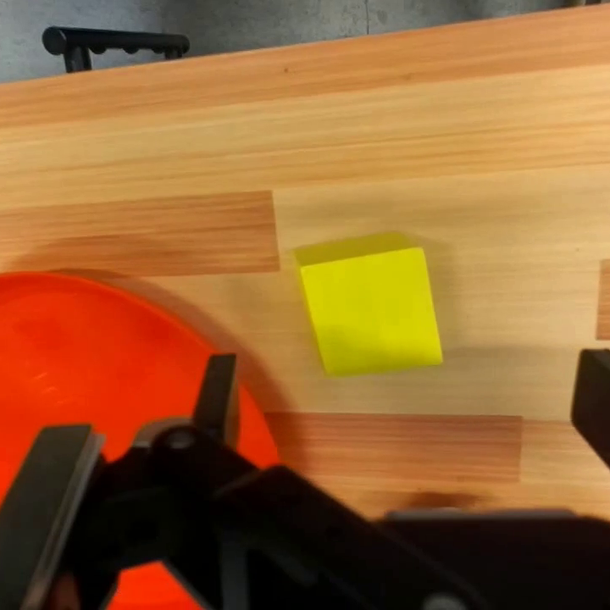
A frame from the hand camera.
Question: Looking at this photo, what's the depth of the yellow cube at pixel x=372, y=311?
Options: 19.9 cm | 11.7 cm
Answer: 19.9 cm

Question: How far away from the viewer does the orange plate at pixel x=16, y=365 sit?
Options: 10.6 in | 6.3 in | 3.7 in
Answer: 10.6 in

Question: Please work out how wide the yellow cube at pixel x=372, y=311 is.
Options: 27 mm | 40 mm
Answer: 40 mm

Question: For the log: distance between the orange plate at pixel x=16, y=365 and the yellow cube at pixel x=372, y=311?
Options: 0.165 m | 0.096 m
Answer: 0.165 m

